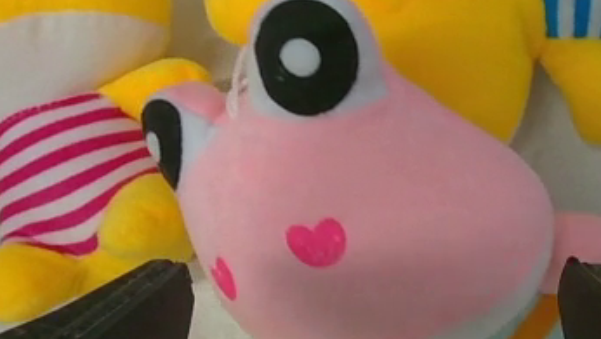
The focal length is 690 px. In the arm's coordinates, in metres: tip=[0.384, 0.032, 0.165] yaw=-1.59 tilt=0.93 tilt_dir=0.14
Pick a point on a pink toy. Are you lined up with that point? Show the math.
Pink toy: pixel (376, 239)
Where the gripper would land if it went straight down: (385, 257)
Error right in the picture ≈ -0.003 m
Error up in the picture ≈ 0.005 m
Picture right, in the arm's axes = (cos(yaw), sin(yaw)) = (cos(-1.59), sin(-1.59)) = (-0.019, -1.000)
Picture up, in the arm's axes = (-sin(yaw), cos(yaw)) = (1.000, -0.019)
Move = error right × picture right + error up × picture up = -0.003 × (-0.019, -1.000) + 0.005 × (1.000, -0.019) = (0.005, 0.003) m
Goal = tip + move = (0.384, 0.032) + (0.005, 0.003) = (0.389, 0.035) m
Distance to move = √(0.005² + 0.003²) = 0.006 m
Lined up (within 0.02 m)? 0.006 < 0.02, so yes
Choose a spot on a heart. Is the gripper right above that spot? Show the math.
Heart: pixel (318, 247)
Where the gripper would land if it went straight down: (385, 257)
Error right in the picture ≈ -0.017 m
Error up in the picture ≈ 0.003 m
Picture right, in the arm's axes = (cos(yaw), sin(yaw)) = (cos(-1.59), sin(-1.59)) = (-0.019, -1.000)
Picture up, in the arm's axes = (-sin(yaw), cos(yaw)) = (1.000, -0.019)
Move = error right × picture right + error up × picture up = -0.017 × (-0.019, -1.000) + 0.003 × (1.000, -0.019) = (0.003, 0.017) m
Goal = tip + move = (0.384, 0.032) + (0.003, 0.017) = (0.387, 0.049) m
Distance to move = √(0.003² + 0.017²) = 0.017 m
Lined up (within 0.02 m)? 0.017 < 0.02, so yes
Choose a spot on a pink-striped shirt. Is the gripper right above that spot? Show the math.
Pink-striped shirt: pixel (63, 157)
Where the gripper would land if it went straight down: (385, 257)
Error right in the picture ≈ -0.143 m
Error up in the picture ≈ 0.032 m
Picture right, in the arm's axes = (cos(yaw), sin(yaw)) = (cos(-1.59), sin(-1.59)) = (-0.019, -1.000)
Picture up, in the arm's axes = (-sin(yaw), cos(yaw)) = (1.000, -0.019)
Move = error right × picture right + error up × picture up = -0.143 × (-0.019, -1.000) + 0.032 × (1.000, -0.019) = (0.035, 0.142) m
Goal = tip + move = (0.384, 0.032) + (0.035, 0.142) = (0.419, 0.174) m
Distance to move = √(0.035² + 0.142²) = 0.146 m
Lined up (within 0.02 m)? 0.146 ≥ 0.02, so no
